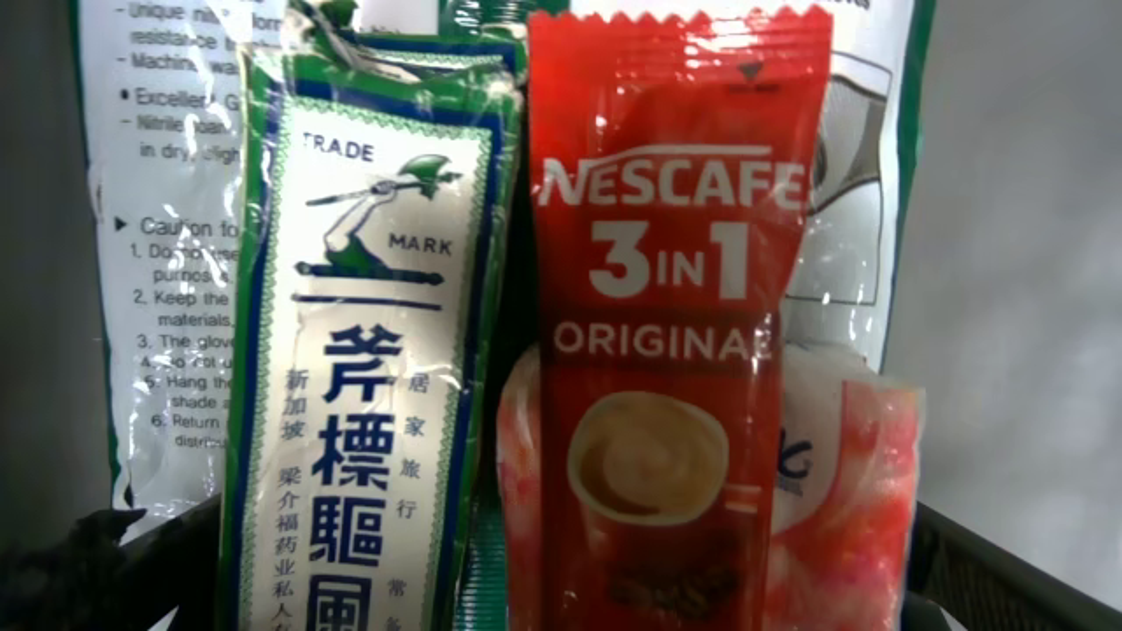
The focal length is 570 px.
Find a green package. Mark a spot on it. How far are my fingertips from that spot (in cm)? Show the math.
Where the fingertips would meet: at (556, 518), depth ≈ 9.5 cm
Green package: at (383, 149), depth ≈ 6.2 cm
Ahead = object depth - fingertip depth = 6.2 - 9.5 = -3.3 cm
Right of the fingertips ≈ -1.9 cm
Down from the fingertips ≈ -5.2 cm
Straight-line distance = sqrt(ahead^2 + right^2 + down^2) = sqrt((-3.3)^2 + (-1.9)^2 + (-5.2)^2) = 6.4 cm
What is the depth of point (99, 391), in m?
0.094
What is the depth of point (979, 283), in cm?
10.8
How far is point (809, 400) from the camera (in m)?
0.070
